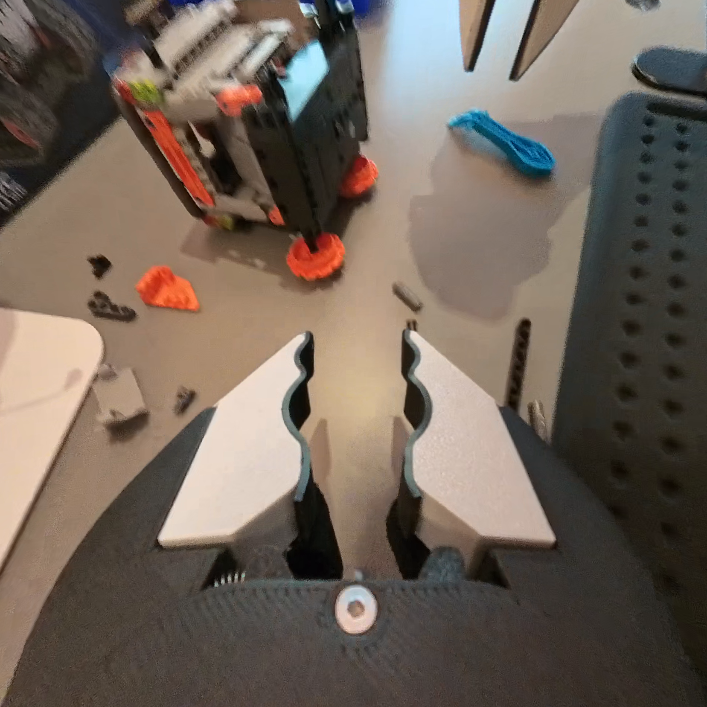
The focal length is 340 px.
<question>Compared with the studded black mat located at x=658, y=316, is point x=292, y=124 farther from the camera?
A) No
B) Yes</question>
<answer>A</answer>
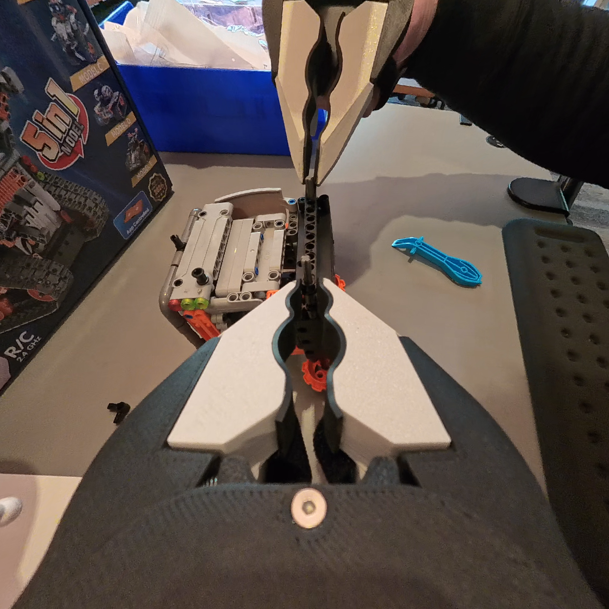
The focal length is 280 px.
<question>Compared with the black perforated mat located at x=575, y=340, is the grey table located at x=430, y=201 farther from the camera?
A) No
B) Yes</question>
<answer>B</answer>
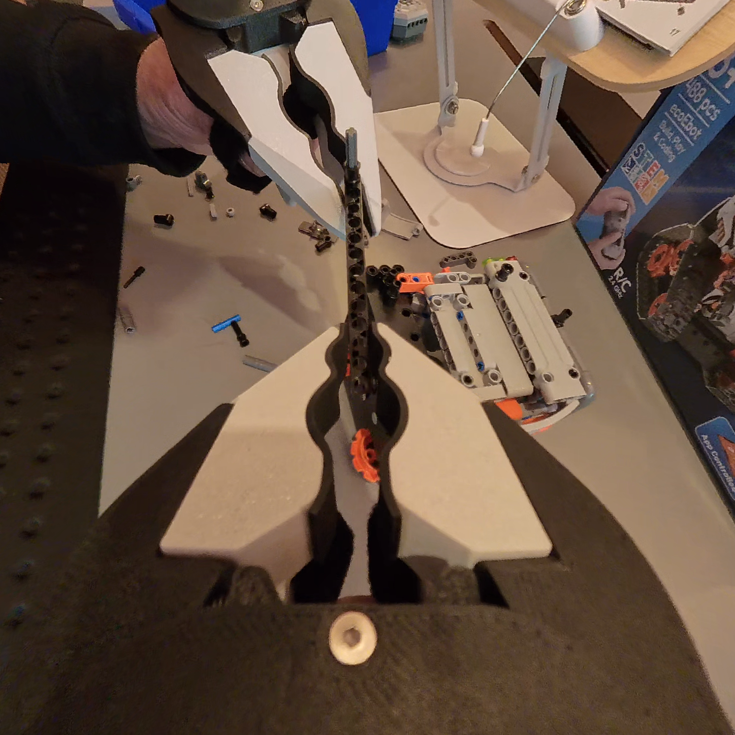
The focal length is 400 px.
<question>Compared with the beam located at x=356, y=260, is the white stand located at x=473, y=168 farther from the camera?
A) No
B) Yes</question>
<answer>B</answer>
